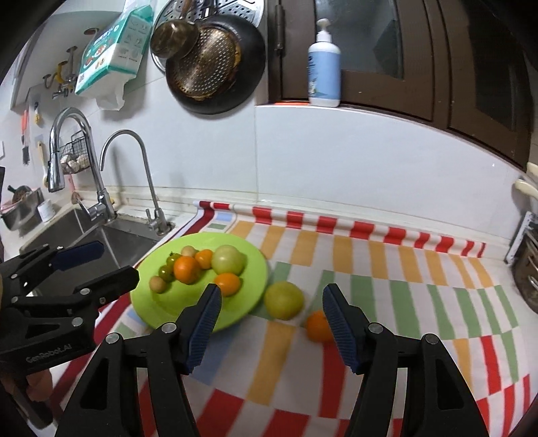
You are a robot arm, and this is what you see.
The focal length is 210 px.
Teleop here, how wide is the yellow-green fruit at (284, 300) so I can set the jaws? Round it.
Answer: Approximately 5 centimetres.
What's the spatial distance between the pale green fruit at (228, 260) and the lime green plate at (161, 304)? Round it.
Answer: Approximately 12 centimetres.
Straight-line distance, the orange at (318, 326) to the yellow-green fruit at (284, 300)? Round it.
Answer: Approximately 5 centimetres.
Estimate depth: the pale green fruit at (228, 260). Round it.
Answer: Approximately 29 centimetres.
